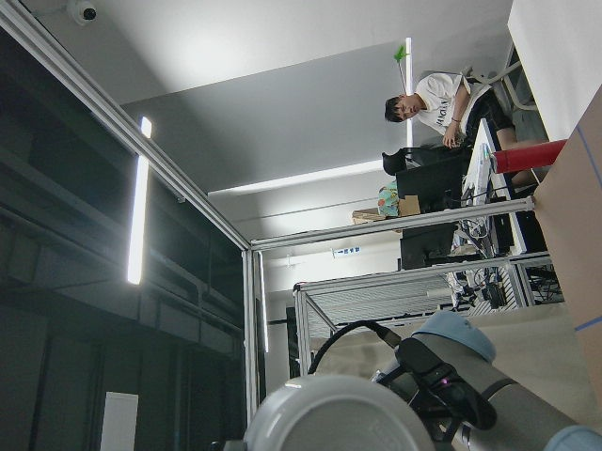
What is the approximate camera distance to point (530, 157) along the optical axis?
3.948ft

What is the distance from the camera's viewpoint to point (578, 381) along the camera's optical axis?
5.347ft

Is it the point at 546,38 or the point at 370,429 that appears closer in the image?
the point at 370,429

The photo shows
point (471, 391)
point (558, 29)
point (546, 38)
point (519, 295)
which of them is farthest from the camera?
point (519, 295)

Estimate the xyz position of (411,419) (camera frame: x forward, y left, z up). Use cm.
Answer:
(25.8, -6.5, -11.6)

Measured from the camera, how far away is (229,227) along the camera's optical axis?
4.246 ft

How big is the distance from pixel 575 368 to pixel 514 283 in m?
0.38

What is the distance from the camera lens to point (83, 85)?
0.71 metres

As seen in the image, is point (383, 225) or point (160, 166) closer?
point (160, 166)

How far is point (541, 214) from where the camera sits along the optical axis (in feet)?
4.21

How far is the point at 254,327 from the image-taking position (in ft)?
4.47

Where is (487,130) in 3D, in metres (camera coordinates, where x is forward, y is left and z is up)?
(2.108, -0.899, 0.456)

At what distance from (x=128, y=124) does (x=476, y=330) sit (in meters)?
0.70

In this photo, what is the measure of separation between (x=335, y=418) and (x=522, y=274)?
1.84 metres

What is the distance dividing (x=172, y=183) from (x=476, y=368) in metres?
0.80

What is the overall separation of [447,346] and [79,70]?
26.69 inches

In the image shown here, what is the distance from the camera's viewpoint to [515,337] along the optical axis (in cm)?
172.7

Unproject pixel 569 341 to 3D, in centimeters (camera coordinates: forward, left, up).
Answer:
(168.2, -103.7, -45.6)

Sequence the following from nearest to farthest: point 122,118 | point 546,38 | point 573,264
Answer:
point 122,118 < point 573,264 < point 546,38

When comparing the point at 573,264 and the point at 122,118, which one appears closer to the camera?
the point at 122,118

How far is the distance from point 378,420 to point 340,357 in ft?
5.52

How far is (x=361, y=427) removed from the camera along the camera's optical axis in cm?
24.6

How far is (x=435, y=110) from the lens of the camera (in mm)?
3159
